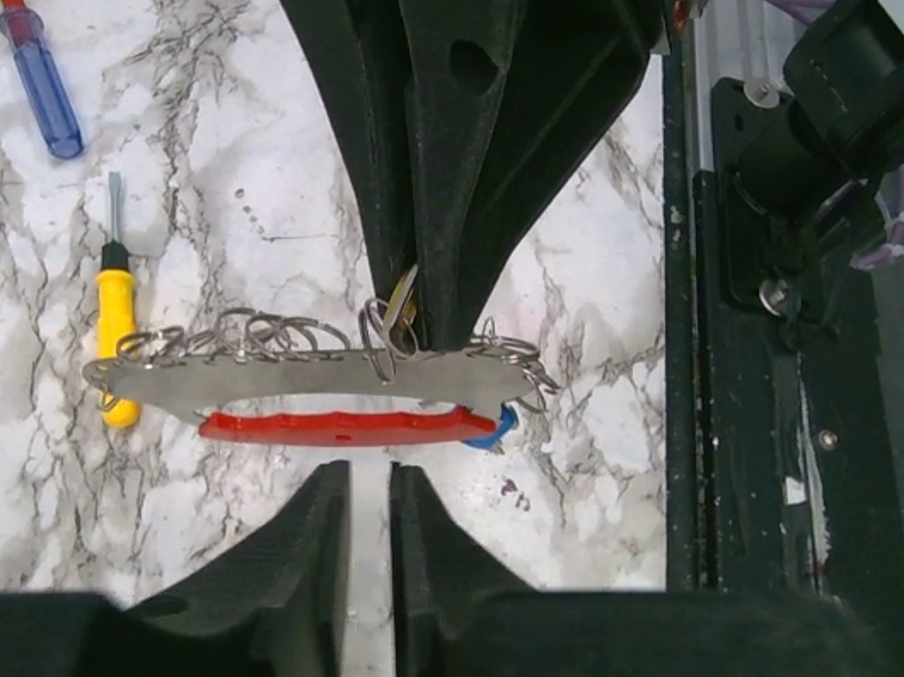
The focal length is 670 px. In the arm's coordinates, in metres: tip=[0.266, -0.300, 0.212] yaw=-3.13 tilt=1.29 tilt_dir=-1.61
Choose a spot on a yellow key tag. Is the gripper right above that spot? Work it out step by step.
Yellow key tag: pixel (399, 297)
Spot straight below the gripper: (320, 594)
Error right in the picture ~ 0.004 m
Error up in the picture ~ 0.040 m
Picture right, in the arm's axes = (cos(yaw), sin(yaw)) = (cos(-3.13), sin(-3.13)) = (-1.000, -0.012)
Picture up, in the arm's axes = (-sin(yaw), cos(yaw)) = (0.012, -1.000)
Move = error right * picture right + error up * picture up = 0.004 * (-1.000, -0.012) + 0.040 * (0.012, -1.000) = (-0.004, -0.040) m
Goal = tip + move = (0.266, -0.300) + (-0.004, -0.040) = (0.262, -0.340) m
Length of the move = sqrt((-0.004)**2 + (-0.040)**2) = 0.040 m
Lined up (within 0.02 m)? 0.040 >= 0.02, so no
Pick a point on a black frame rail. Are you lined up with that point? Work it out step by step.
Black frame rail: pixel (763, 357)
Spot straight below the gripper: (320, 594)
Error right in the picture ~ 0.276 m
Error up in the picture ~ 0.151 m
Picture right, in the arm's axes = (cos(yaw), sin(yaw)) = (cos(-3.13), sin(-3.13)) = (-1.000, -0.012)
Picture up, in the arm's axes = (-sin(yaw), cos(yaw)) = (0.012, -1.000)
Move = error right * picture right + error up * picture up = 0.276 * (-1.000, -0.012) + 0.151 * (0.012, -1.000) = (-0.274, -0.154) m
Goal = tip + move = (0.266, -0.300) + (-0.274, -0.154) = (-0.008, -0.454) m
Length of the move = sqrt((-0.274)**2 + (-0.154)**2) = 0.314 m
Lined up (within 0.02 m)? 0.314 >= 0.02, so no
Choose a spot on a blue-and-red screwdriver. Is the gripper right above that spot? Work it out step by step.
Blue-and-red screwdriver: pixel (40, 86)
Spot straight below the gripper: (320, 594)
Error right in the picture ~ -0.172 m
Error up in the picture ~ 0.268 m
Picture right, in the arm's axes = (cos(yaw), sin(yaw)) = (cos(-3.13), sin(-3.13)) = (-1.000, -0.012)
Picture up, in the arm's axes = (-sin(yaw), cos(yaw)) = (0.012, -1.000)
Move = error right * picture right + error up * picture up = -0.172 * (-1.000, -0.012) + 0.268 * (0.012, -1.000) = (0.175, -0.266) m
Goal = tip + move = (0.266, -0.300) + (0.175, -0.266) = (0.441, -0.566) m
Length of the move = sqrt(0.175**2 + (-0.266)**2) = 0.318 m
Lined up (within 0.02 m)? 0.318 >= 0.02, so no
